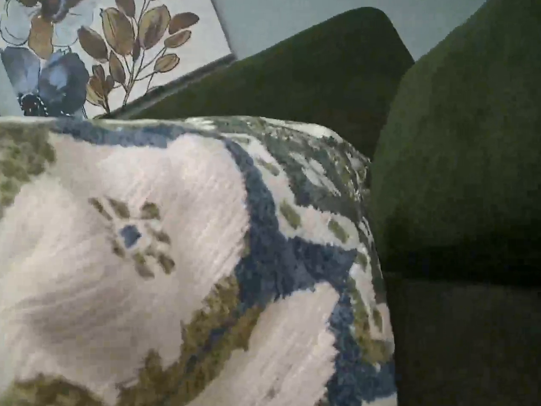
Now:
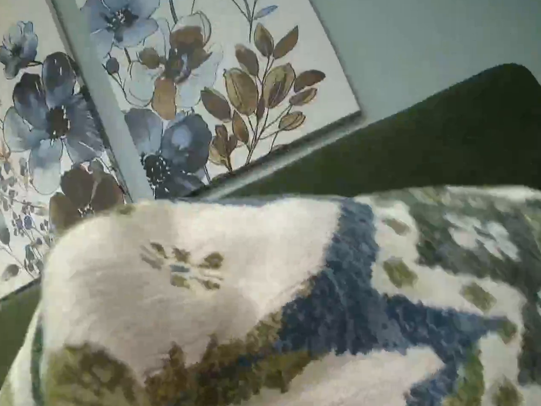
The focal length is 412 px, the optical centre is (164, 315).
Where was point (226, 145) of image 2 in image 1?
[103, 86]
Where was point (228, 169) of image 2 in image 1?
[105, 110]
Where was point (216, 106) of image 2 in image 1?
[92, 46]
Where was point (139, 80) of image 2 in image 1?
[16, 18]
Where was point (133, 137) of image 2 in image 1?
[10, 76]
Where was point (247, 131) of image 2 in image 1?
[124, 71]
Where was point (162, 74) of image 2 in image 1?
[39, 12]
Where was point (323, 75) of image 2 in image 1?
[197, 18]
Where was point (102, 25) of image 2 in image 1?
out of view
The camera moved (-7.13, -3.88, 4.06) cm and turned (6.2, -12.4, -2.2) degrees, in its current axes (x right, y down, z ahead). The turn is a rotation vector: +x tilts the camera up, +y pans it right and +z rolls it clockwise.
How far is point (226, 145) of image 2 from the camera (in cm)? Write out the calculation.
Match in image 1: (103, 86)
Lens distortion: too large to triangulate
Depth by eye ≈ 112.1 cm
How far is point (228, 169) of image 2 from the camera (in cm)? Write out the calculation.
Match in image 1: (105, 110)
Lens distortion: too large to triangulate
Depth by eye ≈ 113.5 cm
